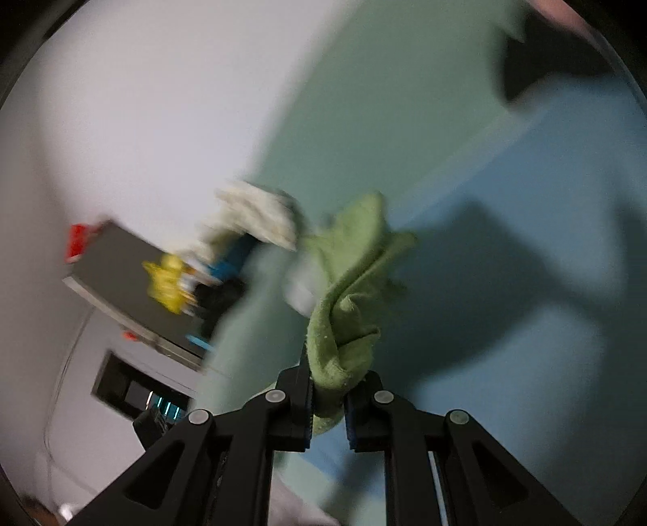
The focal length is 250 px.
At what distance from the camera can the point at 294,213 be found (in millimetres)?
741

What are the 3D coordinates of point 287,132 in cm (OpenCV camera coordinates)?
(-8.5, -35.4, 53.2)

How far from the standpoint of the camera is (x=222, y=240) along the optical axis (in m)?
0.767

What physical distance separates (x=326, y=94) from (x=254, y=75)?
7.76 inches

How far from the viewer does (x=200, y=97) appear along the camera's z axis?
504mm

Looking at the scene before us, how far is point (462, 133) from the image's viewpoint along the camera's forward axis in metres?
0.396

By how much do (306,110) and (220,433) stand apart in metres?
0.594

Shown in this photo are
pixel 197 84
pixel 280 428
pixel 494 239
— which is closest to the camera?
pixel 280 428

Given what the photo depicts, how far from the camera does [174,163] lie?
732 mm

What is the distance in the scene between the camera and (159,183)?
83.7cm

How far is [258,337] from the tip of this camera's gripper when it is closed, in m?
0.498

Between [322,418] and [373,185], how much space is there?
588 millimetres

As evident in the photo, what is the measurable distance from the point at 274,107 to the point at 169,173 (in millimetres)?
543

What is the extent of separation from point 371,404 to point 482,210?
1.186 ft

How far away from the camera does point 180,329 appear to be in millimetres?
1267

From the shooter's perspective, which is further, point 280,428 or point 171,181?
point 171,181

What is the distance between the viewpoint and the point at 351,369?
8.1cm

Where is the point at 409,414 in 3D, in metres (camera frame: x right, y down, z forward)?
(0.027, 0.042, 0.067)

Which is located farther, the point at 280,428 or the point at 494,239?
the point at 494,239

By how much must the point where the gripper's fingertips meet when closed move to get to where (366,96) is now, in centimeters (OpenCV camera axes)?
(9.0, -41.3, 28.5)

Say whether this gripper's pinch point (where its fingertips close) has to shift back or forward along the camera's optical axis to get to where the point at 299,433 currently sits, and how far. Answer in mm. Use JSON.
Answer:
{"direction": "back", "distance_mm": 62}

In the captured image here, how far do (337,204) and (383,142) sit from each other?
228 millimetres

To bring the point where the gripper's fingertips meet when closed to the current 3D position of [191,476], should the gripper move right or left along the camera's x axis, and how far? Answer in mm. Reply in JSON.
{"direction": "left", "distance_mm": 33}

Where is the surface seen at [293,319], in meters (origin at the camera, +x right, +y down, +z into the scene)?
(-0.075, 0.102, 0.642)

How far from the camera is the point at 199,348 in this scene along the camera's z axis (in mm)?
1286

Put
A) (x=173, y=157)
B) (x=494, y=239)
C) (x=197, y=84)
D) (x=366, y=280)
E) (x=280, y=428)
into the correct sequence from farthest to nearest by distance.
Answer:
(x=173, y=157) → (x=197, y=84) → (x=494, y=239) → (x=366, y=280) → (x=280, y=428)
